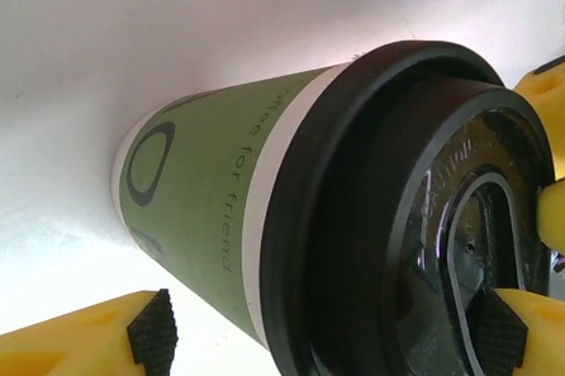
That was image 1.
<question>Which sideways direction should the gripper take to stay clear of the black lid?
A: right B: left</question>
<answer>B: left</answer>
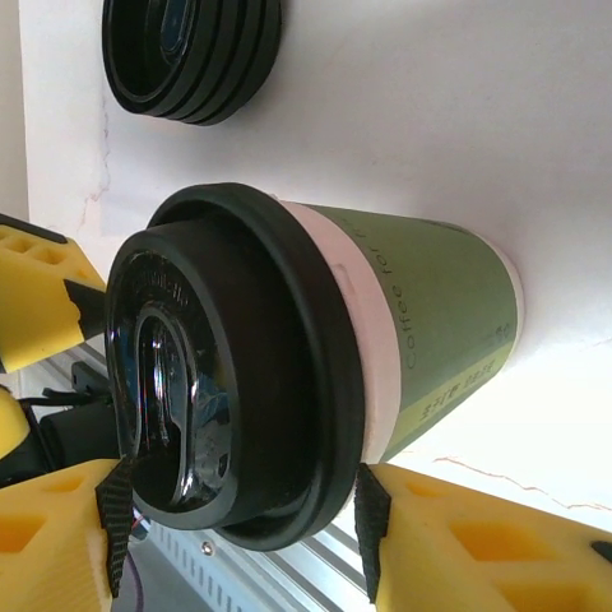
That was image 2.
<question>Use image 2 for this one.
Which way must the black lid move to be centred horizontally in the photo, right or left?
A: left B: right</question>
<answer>B: right</answer>
